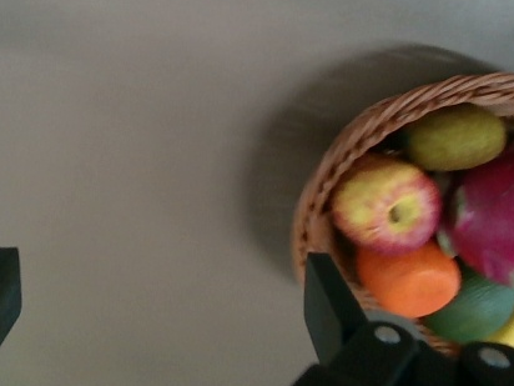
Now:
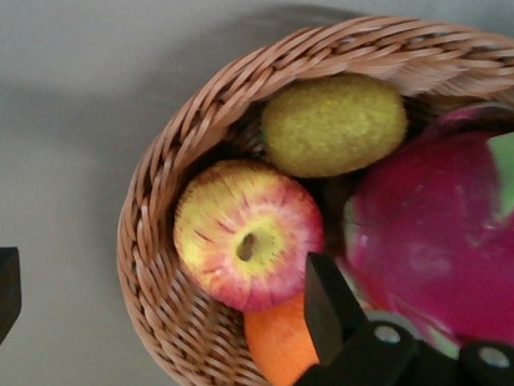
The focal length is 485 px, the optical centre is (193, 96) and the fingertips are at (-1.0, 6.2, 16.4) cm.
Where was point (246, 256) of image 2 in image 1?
[394, 220]
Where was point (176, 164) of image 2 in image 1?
[358, 156]
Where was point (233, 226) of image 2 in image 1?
[390, 201]
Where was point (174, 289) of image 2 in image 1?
[329, 238]
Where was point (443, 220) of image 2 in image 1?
out of view
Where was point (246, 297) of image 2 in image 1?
[390, 247]
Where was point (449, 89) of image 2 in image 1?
out of view
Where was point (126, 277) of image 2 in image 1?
[298, 227]
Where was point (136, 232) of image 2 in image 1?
[315, 199]
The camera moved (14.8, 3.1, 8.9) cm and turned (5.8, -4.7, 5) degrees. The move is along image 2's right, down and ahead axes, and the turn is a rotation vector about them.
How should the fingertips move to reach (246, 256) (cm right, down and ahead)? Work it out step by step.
Match in image 1: (394, 220)
Lens distortion: small
Without the rotation = (394, 220) rotated by (-5.8, 4.7, -5) degrees = (463, 259)
Parallax in x = 463 - 246 = 217 px
Pixels from centre = 463 - 193 = 270 px
Depth = (focal length * move right - pixels from centre * move ahead) / parallax = (485 * 14.8 - 270 * 8.9) / 217 = (7178 - 2403) / 217 = 4775 / 217 = 22.0 cm
Right of the camera = (x - centre x) * depth / focal length = (246 - 193) * 22.0 / 485 = 2.4 cm
Down from the camera = (y - centre y) * depth / focal length = (256 - 96) * 22.0 / 485 = 7.3 cm
Offset = (right, down, depth) - fingertips = (2.4, 7.3, 22.0) - (-1.0, 6.2, 16.4) = (3.4, 1.1, 5.6) cm
Between the fingers? no
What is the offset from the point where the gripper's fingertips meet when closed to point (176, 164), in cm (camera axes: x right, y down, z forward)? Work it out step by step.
Match in image 1: (358, 156)
Lens distortion: small
Without the rotation = (358, 156) rotated by (-5.8, 4.7, -5) degrees = (414, 192)
Parallax in x = 414 - 176 = 238 px
Pixels from centre = 414 - 193 = 221 px
Depth = (focal length * move right - pixels from centre * move ahead) / parallax = (485 * 14.8 - 221 * 8.9) / 238 = (7178 - 1966.9) / 238 = 5211.1 / 238 = 21.9 cm
Right of the camera = (x - centre x) * depth / focal length = (176 - 193) * 21.9 / 485 = -0.8 cm
Down from the camera = (y - centre y) * depth / focal length = (164 - 96) * 21.9 / 485 = 3.1 cm
Offset = (right, down, depth) - fingertips = (-0.8, 3.1, 21.9) - (-1.0, 6.2, 16.4) = (0.2, -3.1, 5.5) cm
Between the fingers? no
